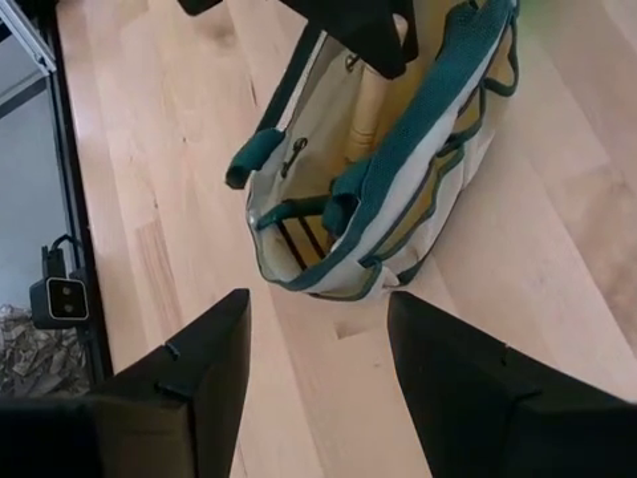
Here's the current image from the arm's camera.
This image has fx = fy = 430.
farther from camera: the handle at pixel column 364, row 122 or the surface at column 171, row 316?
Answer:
surface at column 171, row 316
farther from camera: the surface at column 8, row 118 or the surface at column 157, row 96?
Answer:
surface at column 8, row 118
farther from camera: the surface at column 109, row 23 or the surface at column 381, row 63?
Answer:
surface at column 109, row 23
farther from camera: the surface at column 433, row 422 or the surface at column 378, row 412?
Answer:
surface at column 378, row 412
